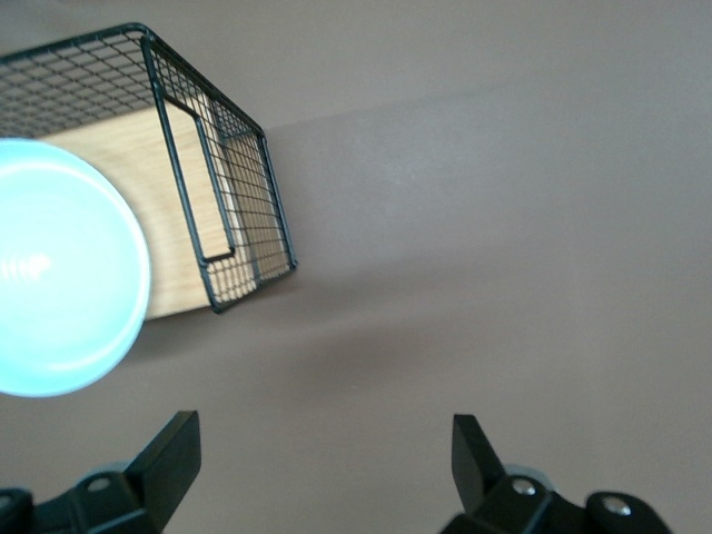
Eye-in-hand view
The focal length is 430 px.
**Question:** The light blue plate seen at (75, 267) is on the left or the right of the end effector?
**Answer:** Left.

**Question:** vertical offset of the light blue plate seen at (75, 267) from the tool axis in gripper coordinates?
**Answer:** Up by 1.6 in.

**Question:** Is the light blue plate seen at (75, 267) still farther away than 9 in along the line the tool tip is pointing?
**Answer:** Nope.

